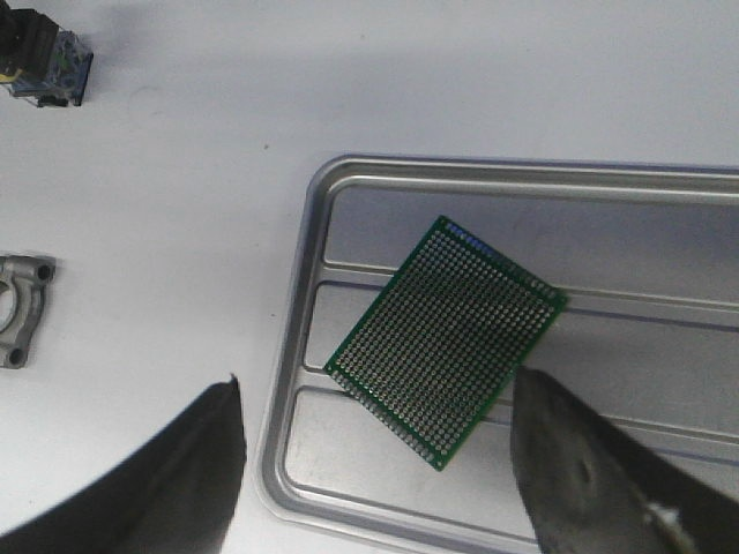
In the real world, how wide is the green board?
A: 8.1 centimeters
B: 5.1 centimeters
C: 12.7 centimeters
A
